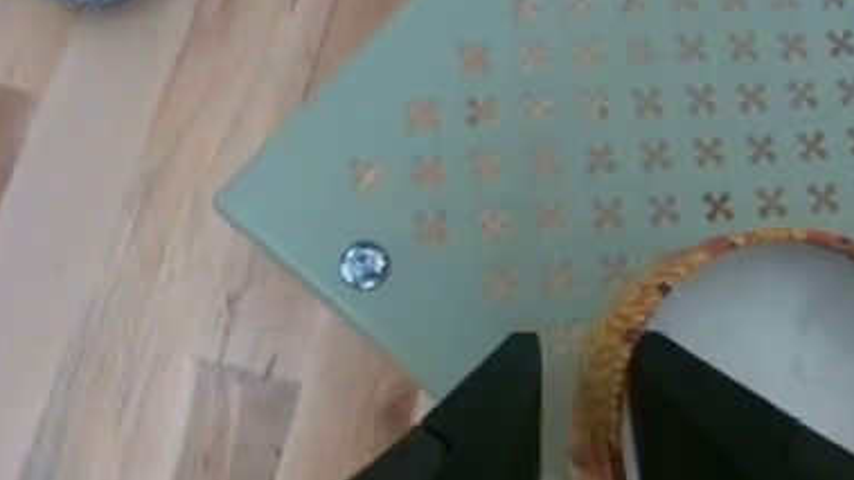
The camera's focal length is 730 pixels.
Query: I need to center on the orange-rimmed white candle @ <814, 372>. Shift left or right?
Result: right
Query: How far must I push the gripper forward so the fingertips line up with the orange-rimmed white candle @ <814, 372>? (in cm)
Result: 1.1
